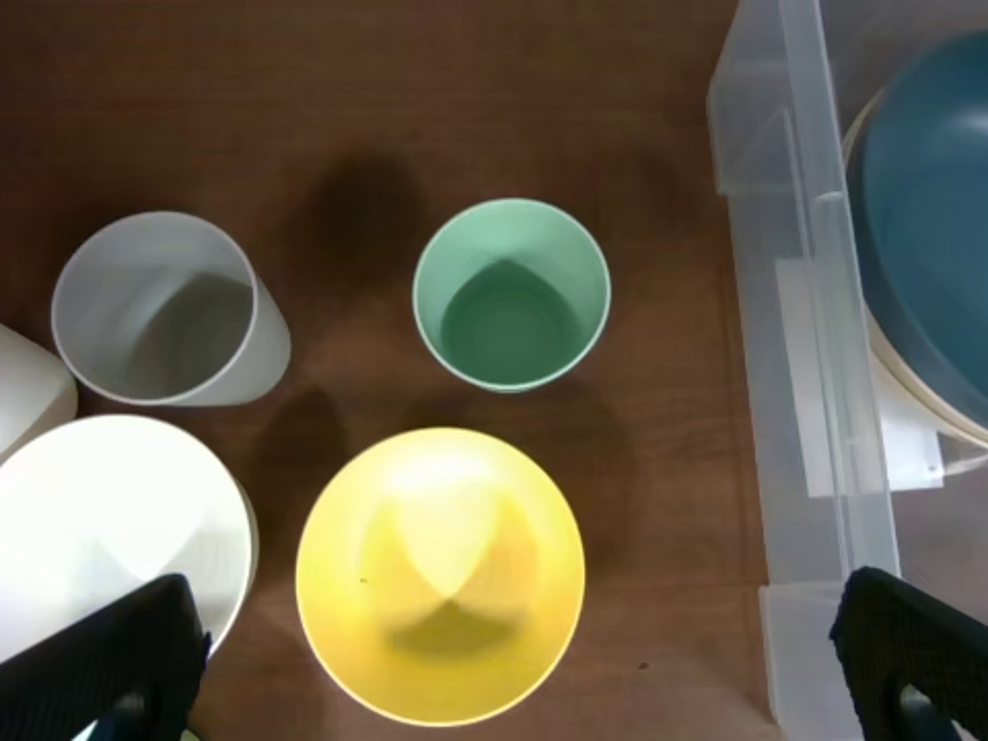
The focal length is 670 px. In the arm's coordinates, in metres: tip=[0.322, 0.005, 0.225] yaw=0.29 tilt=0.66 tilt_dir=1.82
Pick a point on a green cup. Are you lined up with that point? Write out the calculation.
Green cup: at (513, 280)
Going straight down, the gripper lands at: (509, 539)
Offset right in the picture ≈ 0.000 m
Offset up in the picture ≈ 0.127 m
Picture right, in the arm's axes = (cos(yaw), sin(yaw)) = (cos(0.29), sin(0.29)) = (0.958, 0.286)
Picture up, in the arm's axes = (-sin(yaw), cos(yaw)) = (-0.286, 0.958)
Move = offset right * picture right + offset up * picture up = 0.000 * (0.958, 0.286) + 0.127 * (-0.286, 0.958) = (-0.036, 0.122) m
Target = tip + move = (0.322, 0.005) + (-0.036, 0.122) = (0.286, 0.127) m
Distance to move = sqrt((-0.036)^2 + 0.122^2) = 0.127 m
Lined up (within 0.02 m)? 0.127 >= 0.02, so no
